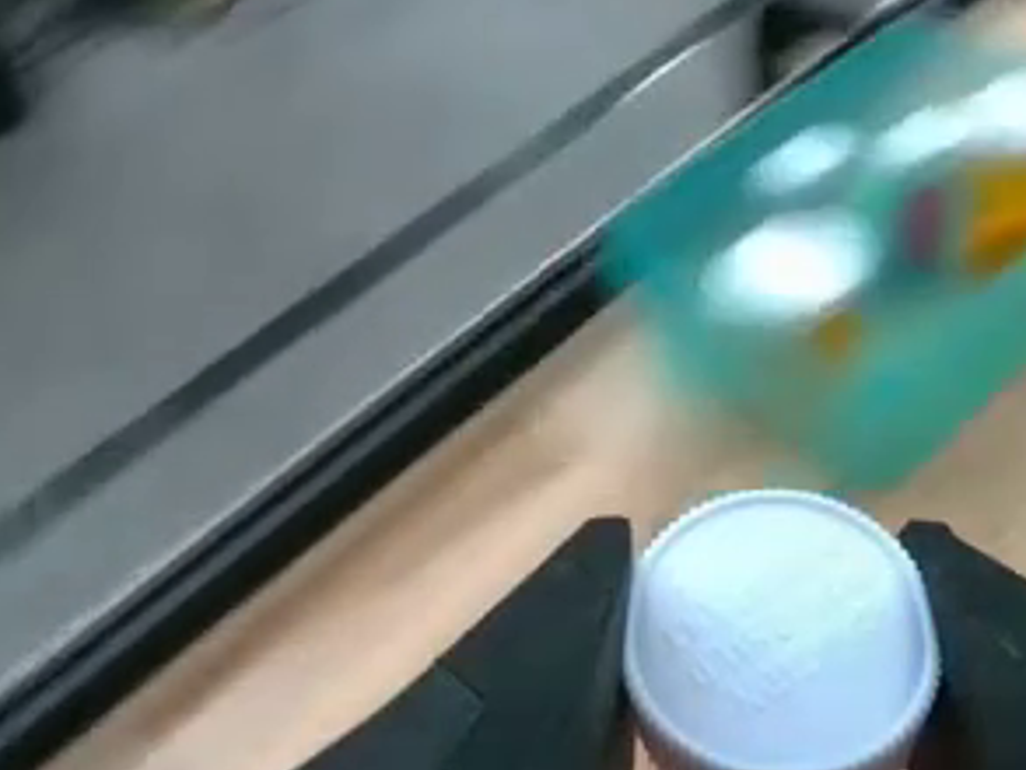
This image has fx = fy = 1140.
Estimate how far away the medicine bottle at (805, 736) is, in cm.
8.8
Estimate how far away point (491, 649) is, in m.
0.08
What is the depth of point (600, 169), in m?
1.96
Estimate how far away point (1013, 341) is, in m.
0.39
